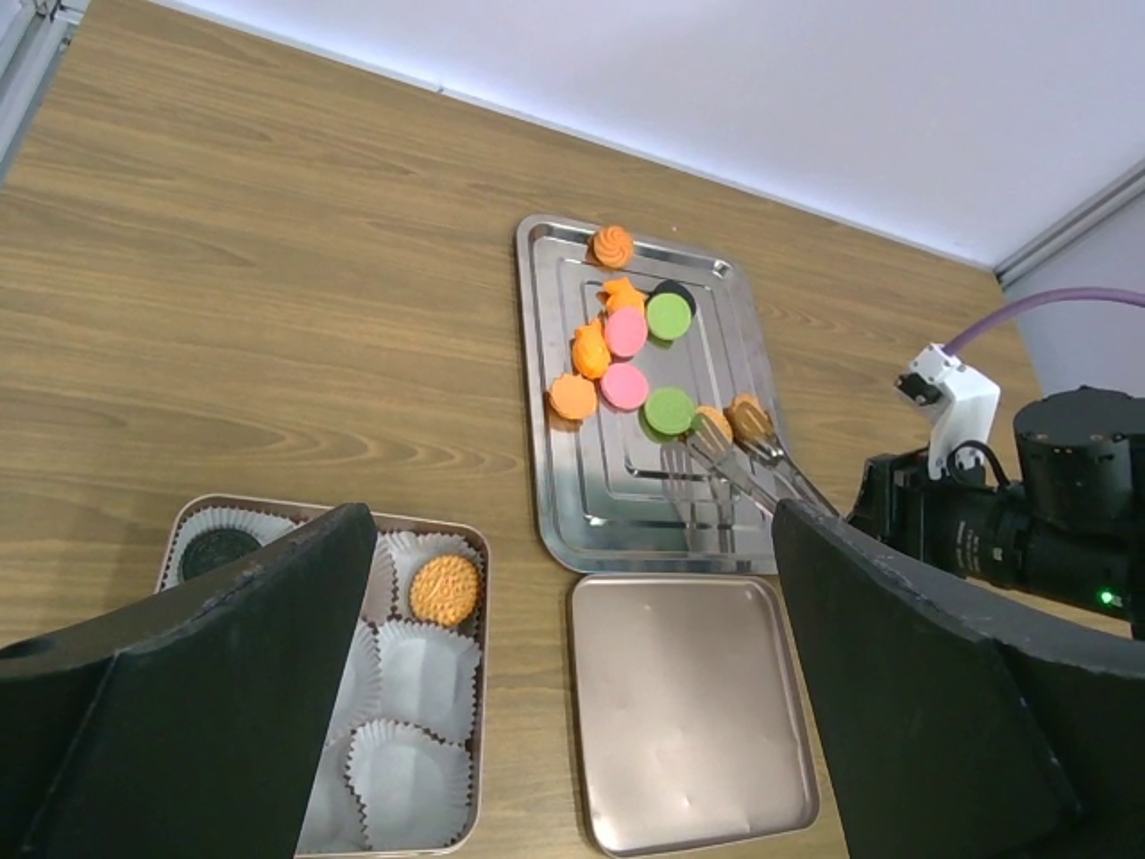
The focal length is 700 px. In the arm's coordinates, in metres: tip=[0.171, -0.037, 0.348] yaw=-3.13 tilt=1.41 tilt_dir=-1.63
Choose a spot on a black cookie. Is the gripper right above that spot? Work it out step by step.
Black cookie: at (217, 546)
Going straight down, the gripper lands at: (377, 710)
Gap right in the image ≈ -0.103 m
Gap up in the image ≈ 0.085 m
Image right, in the arm's axes = (cos(yaw), sin(yaw)) = (cos(-3.13), sin(-3.13)) = (-1.000, -0.012)
Image up, in the arm's axes = (-sin(yaw), cos(yaw)) = (0.012, -1.000)
Move = gap right × image right + gap up × image up = -0.103 × (-1.000, -0.012) + 0.085 × (0.012, -1.000) = (0.104, -0.084) m
Goal = tip + move = (0.171, -0.037) + (0.104, -0.084) = (0.275, -0.121) m
Length of the move = √(0.104² + (-0.084)²) = 0.134 m
Lined up (within 0.02 m)? 0.134 ≥ 0.02, so no
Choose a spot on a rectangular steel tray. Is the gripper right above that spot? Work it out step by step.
Rectangular steel tray: at (610, 514)
Going straight down, the gripper lands at: (377, 710)
Gap right in the image ≈ 0.162 m
Gap up in the image ≈ 0.154 m
Image right, in the arm's axes = (cos(yaw), sin(yaw)) = (cos(-3.13), sin(-3.13)) = (-1.000, -0.012)
Image up, in the arm's axes = (-sin(yaw), cos(yaw)) = (0.012, -1.000)
Move = gap right × image right + gap up × image up = 0.162 × (-1.000, -0.012) + 0.154 × (0.012, -1.000) = (-0.160, -0.156) m
Goal = tip + move = (0.171, -0.037) + (-0.160, -0.156) = (0.011, -0.193) m
Length of the move = √((-0.160)² + (-0.156)²) = 0.223 m
Lined up (within 0.02 m)? 0.223 ≥ 0.02, so no
